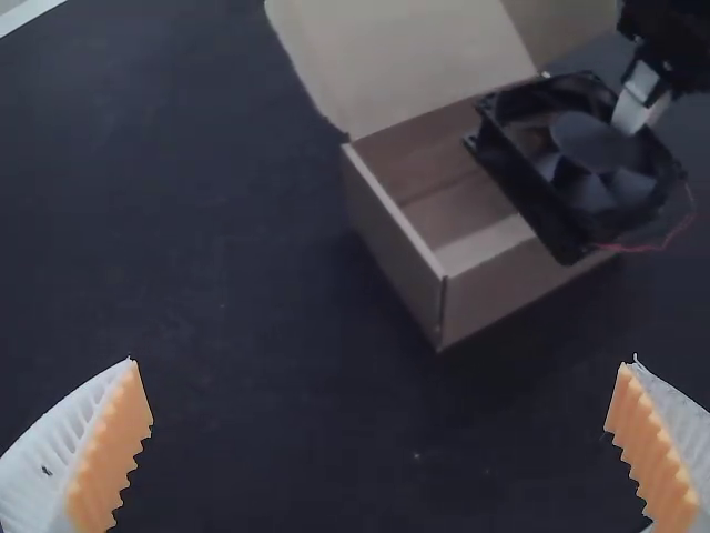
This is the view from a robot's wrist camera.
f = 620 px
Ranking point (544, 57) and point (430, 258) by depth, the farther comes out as point (544, 57).
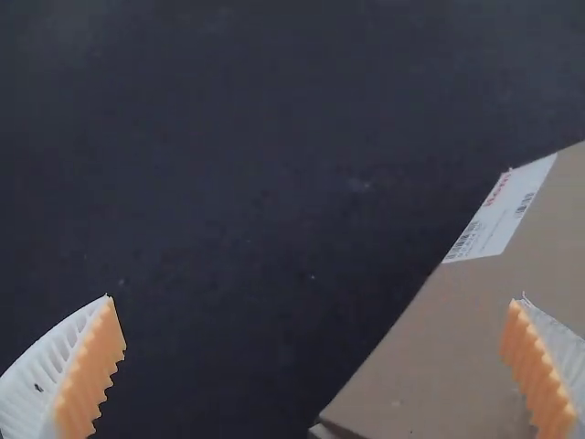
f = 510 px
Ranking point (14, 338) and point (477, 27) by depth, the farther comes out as point (477, 27).
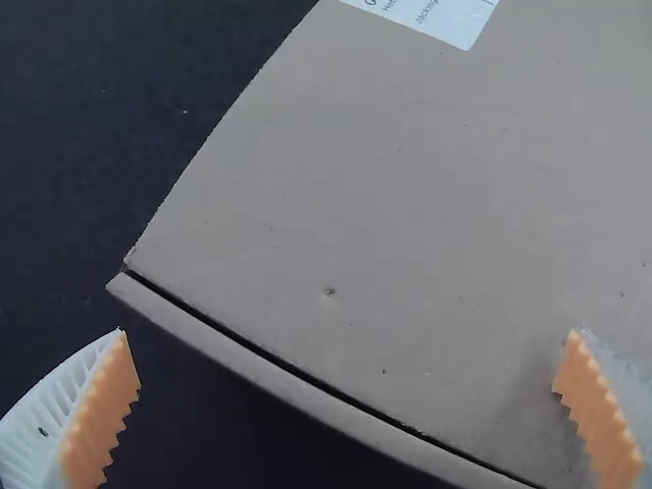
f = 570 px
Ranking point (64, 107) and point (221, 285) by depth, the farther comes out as point (64, 107).
